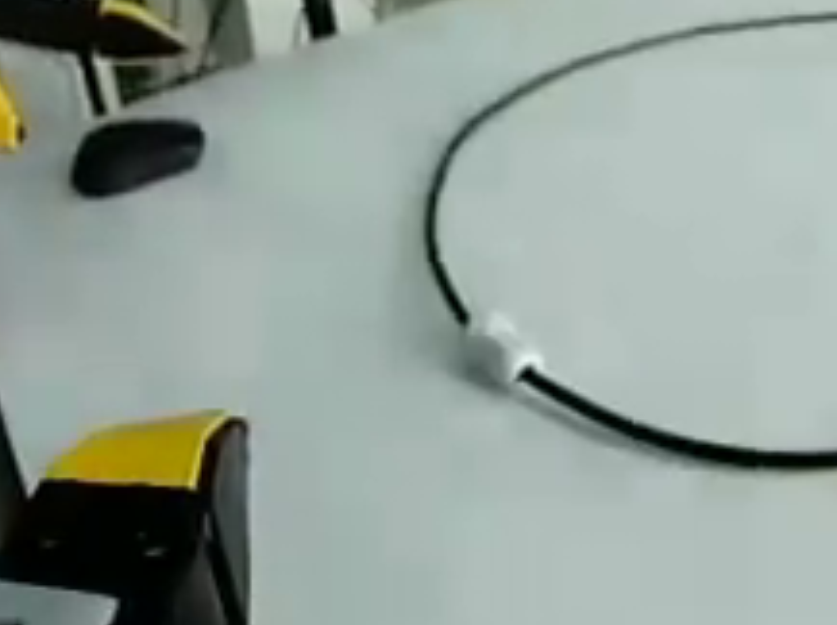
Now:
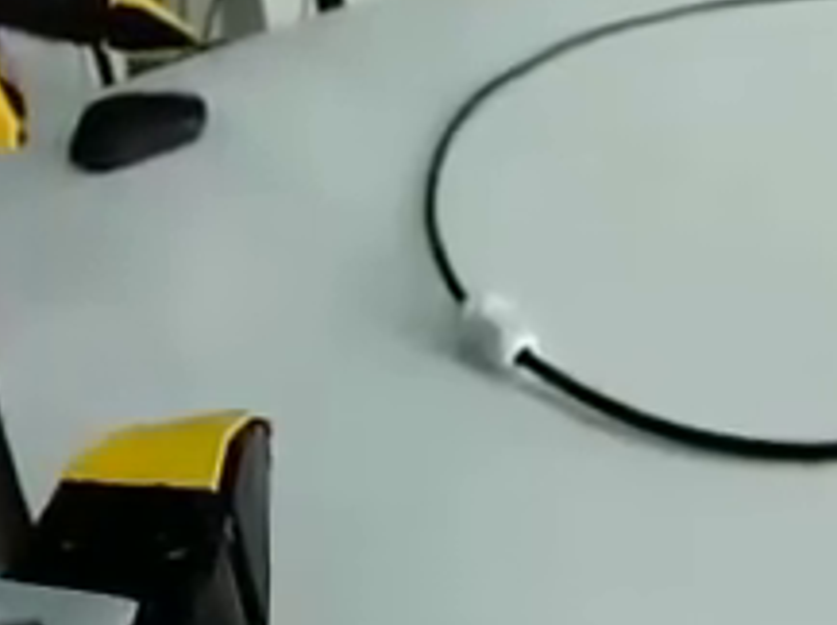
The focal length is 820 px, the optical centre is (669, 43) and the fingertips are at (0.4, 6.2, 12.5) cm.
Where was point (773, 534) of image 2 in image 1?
[765, 541]
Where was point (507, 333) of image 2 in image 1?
[511, 352]
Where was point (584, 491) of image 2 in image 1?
[582, 502]
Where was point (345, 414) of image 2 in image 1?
[346, 427]
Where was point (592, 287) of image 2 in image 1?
[589, 305]
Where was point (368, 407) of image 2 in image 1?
[370, 420]
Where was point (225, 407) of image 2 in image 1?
[205, 408]
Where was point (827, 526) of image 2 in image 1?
[818, 533]
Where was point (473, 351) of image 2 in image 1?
[477, 369]
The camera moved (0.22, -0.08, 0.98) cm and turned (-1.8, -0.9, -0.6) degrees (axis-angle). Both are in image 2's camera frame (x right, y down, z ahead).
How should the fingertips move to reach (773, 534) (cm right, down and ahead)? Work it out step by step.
Match in image 1: (765, 541)
Lens distortion: too large to triangulate
Estimated depth: about 20.4 cm
Right of the camera: about 3.0 cm
Down from the camera: about 14.1 cm
From the fingertips = (right, down, depth) - fingertips = (3.0, 14.1, 20.4) - (0.4, 6.2, 12.5) = (2.6, 7.9, 7.9) cm
If I closed now, would that point be between the fingertips? no
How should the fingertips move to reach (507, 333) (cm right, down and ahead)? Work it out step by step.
Match in image 1: (511, 352)
Lens distortion: too large to triangulate
Estimated depth: about 28.0 cm
Right of the camera: about -5.9 cm
Down from the camera: about 10.5 cm
From the fingertips = (right, down, depth) - fingertips = (-5.9, 10.5, 28.0) - (0.4, 6.2, 12.5) = (-6.3, 4.3, 15.5) cm
If I closed now, would that point be between the fingertips? no
